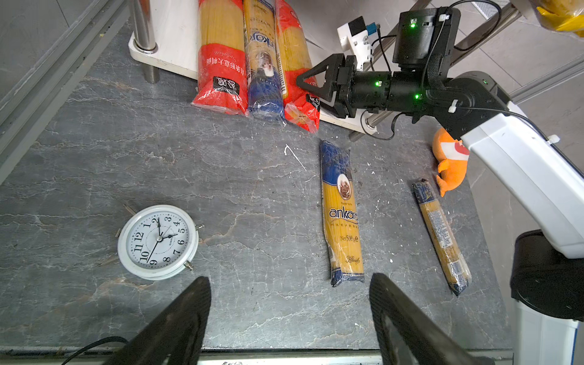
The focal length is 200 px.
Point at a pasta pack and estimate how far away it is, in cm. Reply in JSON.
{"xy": [339, 208], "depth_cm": 41.5}
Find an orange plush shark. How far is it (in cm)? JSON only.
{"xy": [451, 154], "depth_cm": 65.6}
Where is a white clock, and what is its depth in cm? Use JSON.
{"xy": [159, 236], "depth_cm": 25.6}
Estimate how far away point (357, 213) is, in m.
0.470
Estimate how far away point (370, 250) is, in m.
0.451
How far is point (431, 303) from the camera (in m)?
0.475
